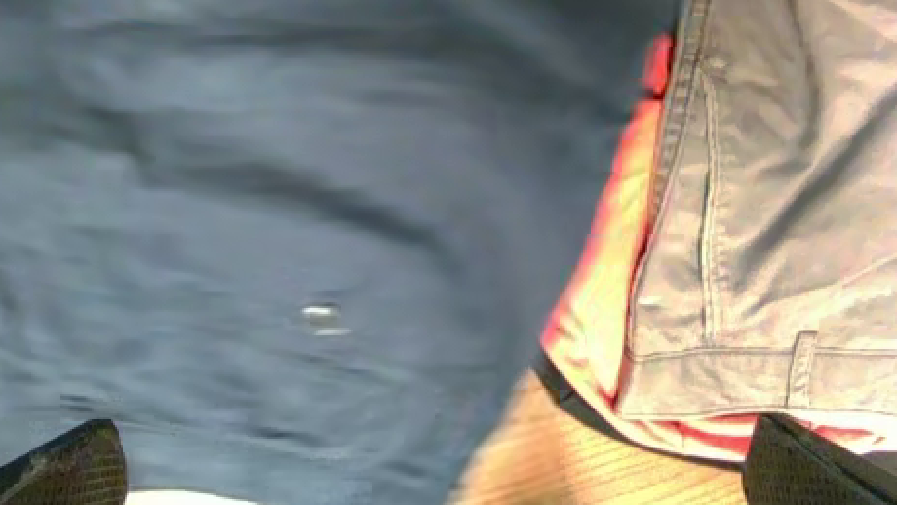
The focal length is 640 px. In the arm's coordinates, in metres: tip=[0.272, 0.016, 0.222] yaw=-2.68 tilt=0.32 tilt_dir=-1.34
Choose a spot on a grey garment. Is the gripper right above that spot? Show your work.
Grey garment: at (849, 287)
Going straight down, the gripper lands at: (398, 257)
Error right in the image ≈ 0.223 m
Error up in the image ≈ -0.015 m
Image right, in the arm's axes = (cos(yaw), sin(yaw)) = (cos(-2.68), sin(-2.68)) = (-0.895, -0.445)
Image up, in the arm's axes = (-sin(yaw), cos(yaw)) = (0.445, -0.895)
Move = error right × image right + error up × image up = 0.223 × (-0.895, -0.445) + (-0.015) × (0.445, -0.895) = (-0.206, -0.086) m
Goal = tip + move = (0.272, 0.016) + (-0.206, -0.086) = (0.066, -0.070) m
Distance to move = √((-0.206)² + (-0.086)²) = 0.223 m
Lined up (within 0.02 m)? 0.223 ≥ 0.02, so no
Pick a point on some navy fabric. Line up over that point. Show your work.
Navy fabric: at (203, 114)
Going straight down, the gripper lands at: (398, 257)
Error right in the image ≈ -0.091 m
Error up in the image ≈ 0.068 m
Image right, in the arm's axes = (cos(yaw), sin(yaw)) = (cos(-2.68), sin(-2.68)) = (-0.895, -0.445)
Image up, in the arm's axes = (-sin(yaw), cos(yaw)) = (0.445, -0.895)
Move = error right × image right + error up × image up = -0.091 × (-0.895, -0.445) + 0.068 × (0.445, -0.895) = (0.112, -0.020) m
Goal = tip + move = (0.272, 0.016) + (0.112, -0.020) = (0.384, -0.004) m
Distance to move = √(0.112² + (-0.020)²) = 0.114 m
Already lined up (within 0.02 m)? 0.114 ≥ 0.02, so no
